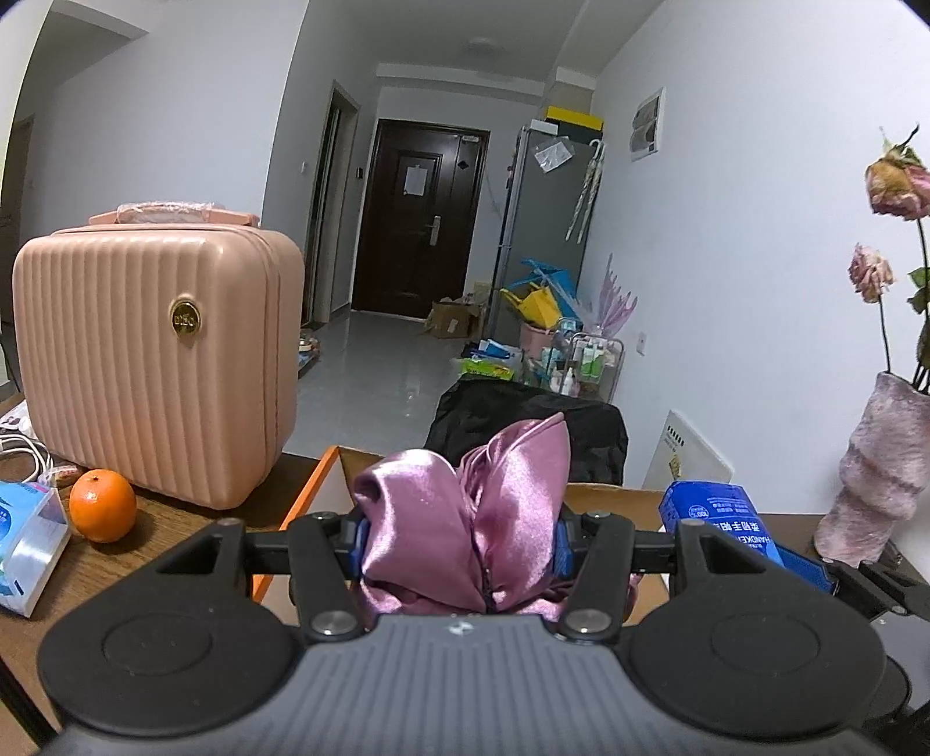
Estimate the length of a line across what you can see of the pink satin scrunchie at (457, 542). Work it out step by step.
Real size: about 5.2 cm
Edge pixels: (367, 516), (558, 516)
Apparent size = 558 - 367 = 191 px
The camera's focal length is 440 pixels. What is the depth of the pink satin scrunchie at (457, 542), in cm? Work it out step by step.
Distance = focal length * real size / apparent size = 440 * 5.2 / 191 = 12.0 cm
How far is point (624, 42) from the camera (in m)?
2.009
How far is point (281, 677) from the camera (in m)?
0.044
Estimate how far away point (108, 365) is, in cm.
26.5
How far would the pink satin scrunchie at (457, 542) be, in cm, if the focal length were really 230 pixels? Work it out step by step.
Distance = focal length * real size / apparent size = 230 * 5.2 / 191 = 6.3 cm
